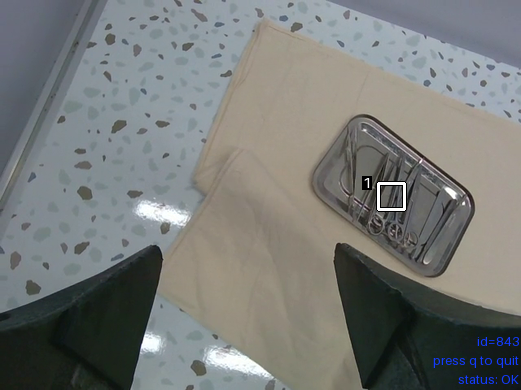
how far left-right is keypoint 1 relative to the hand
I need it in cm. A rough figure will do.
Right by 20 centimeters.
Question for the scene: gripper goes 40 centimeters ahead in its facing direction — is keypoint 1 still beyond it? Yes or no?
No.
